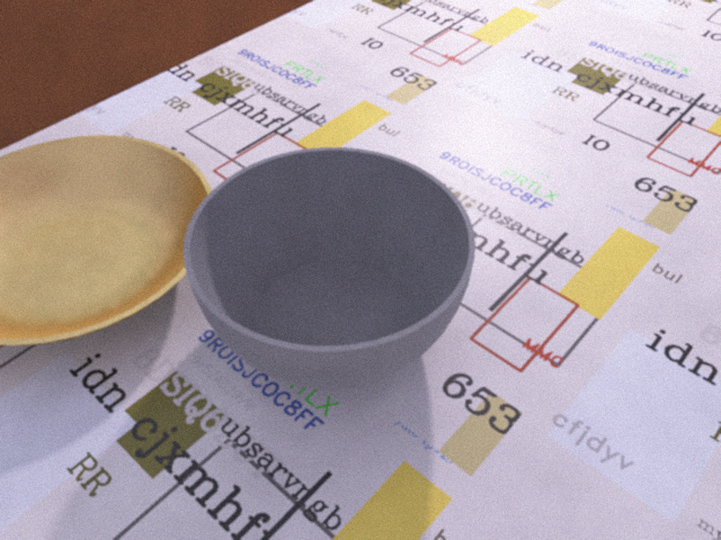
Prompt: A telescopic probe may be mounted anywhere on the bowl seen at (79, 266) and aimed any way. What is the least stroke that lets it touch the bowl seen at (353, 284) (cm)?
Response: 1.1 cm

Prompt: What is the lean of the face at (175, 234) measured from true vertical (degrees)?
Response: 60 degrees

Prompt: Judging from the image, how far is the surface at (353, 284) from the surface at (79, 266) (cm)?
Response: 14.5 cm

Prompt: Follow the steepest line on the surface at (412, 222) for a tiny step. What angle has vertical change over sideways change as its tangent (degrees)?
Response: 71 degrees

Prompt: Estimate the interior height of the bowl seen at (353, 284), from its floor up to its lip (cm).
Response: 5.6 cm

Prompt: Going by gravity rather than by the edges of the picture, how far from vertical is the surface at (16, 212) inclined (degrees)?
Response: 60 degrees

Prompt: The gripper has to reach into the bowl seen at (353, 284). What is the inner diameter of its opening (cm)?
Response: 11.9 cm

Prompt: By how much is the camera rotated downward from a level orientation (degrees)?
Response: 47 degrees

